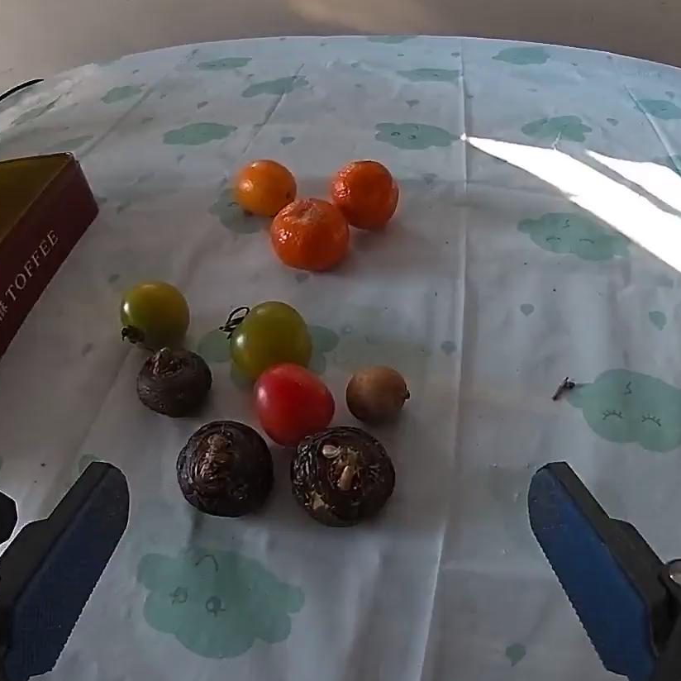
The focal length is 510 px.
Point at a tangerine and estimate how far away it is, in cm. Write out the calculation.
Location: (264, 185)
Edges: (235, 188), (296, 188)
Span in pixels = 296 - 235 = 61 px
Physical span: about 3.9 cm
Distance from the camera = focal length * physical span / span in pixels = 510 * 3.9 / 61 = 32.6 cm
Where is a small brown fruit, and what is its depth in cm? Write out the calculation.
Location: (374, 394)
Edges: (350, 379), (401, 409)
Span in pixels = sqrt((401 - 350)^2 + (409 - 379)^2) = 59 px
Physical span: about 2.4 cm
Distance from the camera = focal length * physical span / span in pixels = 510 * 2.4 / 59 = 20.7 cm
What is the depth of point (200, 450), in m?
0.190
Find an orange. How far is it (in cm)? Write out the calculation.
Location: (311, 234)
Edges: (270, 235), (348, 235)
Span in pixels = 348 - 270 = 78 px
Physical span: about 4.1 cm
Distance from the camera = focal length * physical span / span in pixels = 510 * 4.1 / 78 = 26.8 cm
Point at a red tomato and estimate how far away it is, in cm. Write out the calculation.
Location: (297, 405)
Edges: (259, 419), (322, 382)
Span in pixels = sqrt((322 - 259)^2 + (419 - 382)^2) = 73 px
Physical span: about 2.9 cm
Distance from the camera = focal length * physical span / span in pixels = 510 * 2.9 / 73 = 20.3 cm
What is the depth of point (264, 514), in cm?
19.3
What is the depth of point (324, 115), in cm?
40.8
